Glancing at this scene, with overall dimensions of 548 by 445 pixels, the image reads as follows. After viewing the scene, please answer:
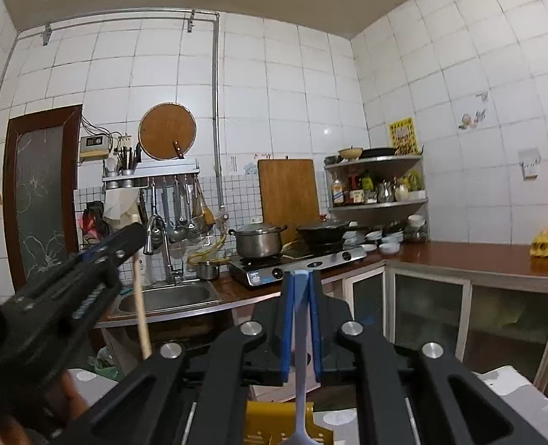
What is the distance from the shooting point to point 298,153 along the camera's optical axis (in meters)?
1.84

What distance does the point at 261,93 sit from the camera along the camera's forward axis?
1.71 metres

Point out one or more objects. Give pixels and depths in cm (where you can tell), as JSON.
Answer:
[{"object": "pale blue plastic spoon", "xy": [300, 428]}, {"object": "yellow slotted basket", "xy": [256, 432], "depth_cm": 24.3}]

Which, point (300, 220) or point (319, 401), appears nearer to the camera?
point (319, 401)

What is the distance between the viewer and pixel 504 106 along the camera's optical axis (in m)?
0.98

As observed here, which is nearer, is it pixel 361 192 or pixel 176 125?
pixel 176 125

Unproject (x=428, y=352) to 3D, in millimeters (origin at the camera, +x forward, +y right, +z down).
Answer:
(58, 43, 38)

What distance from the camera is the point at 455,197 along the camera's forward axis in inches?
57.10

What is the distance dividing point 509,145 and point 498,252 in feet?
2.13

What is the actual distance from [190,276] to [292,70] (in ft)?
5.50

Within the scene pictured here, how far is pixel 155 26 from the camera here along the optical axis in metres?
1.35

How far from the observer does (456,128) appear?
134.7 centimetres

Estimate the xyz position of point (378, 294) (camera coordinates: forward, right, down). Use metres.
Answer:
(1.401, 0.601, 0.424)

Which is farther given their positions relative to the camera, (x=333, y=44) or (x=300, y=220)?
(x=333, y=44)

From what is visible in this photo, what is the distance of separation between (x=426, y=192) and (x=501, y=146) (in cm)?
68.9

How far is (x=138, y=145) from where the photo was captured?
4.491 ft

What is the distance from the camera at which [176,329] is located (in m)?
1.03

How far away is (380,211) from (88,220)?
6.741ft
